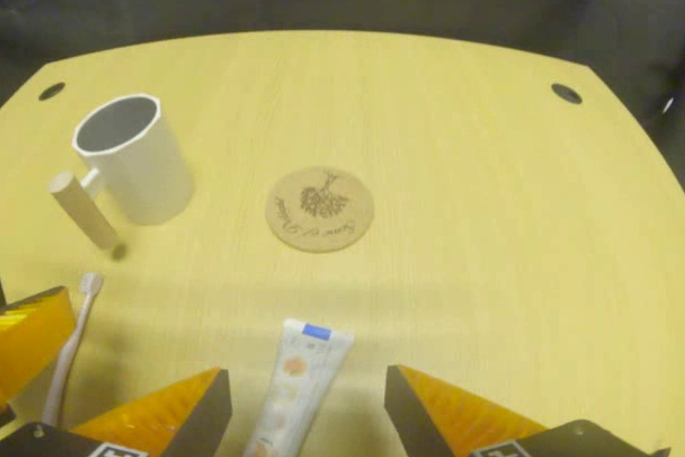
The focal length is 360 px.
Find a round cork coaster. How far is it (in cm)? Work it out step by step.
Pixel: (322, 205)
Edges: (266, 209), (372, 209)
Span in the image = 372 − 266 = 106 px
Physical span ≈ 9.3 cm
Distance from the camera = focal length × physical span / span in the image = 360 × 9.3 / 106 = 31.6 cm
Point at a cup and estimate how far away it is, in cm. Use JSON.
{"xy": [134, 124], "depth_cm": 27.1}
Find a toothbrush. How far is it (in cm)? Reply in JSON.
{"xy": [89, 285], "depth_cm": 25.6}
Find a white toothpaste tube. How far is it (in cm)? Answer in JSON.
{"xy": [312, 344], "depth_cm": 22.1}
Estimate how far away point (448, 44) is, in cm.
52.6
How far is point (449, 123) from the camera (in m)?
0.385
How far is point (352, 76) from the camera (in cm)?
45.3
